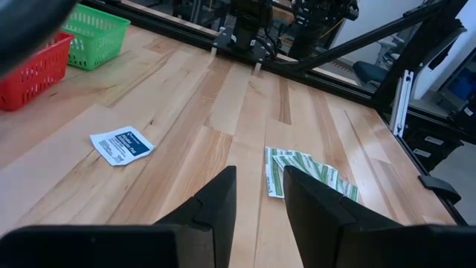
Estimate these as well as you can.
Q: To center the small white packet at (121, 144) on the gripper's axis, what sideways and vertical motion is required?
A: Left by 13.4 cm, down by 3.9 cm.
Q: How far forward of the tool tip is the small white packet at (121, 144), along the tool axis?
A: 13.7 cm.
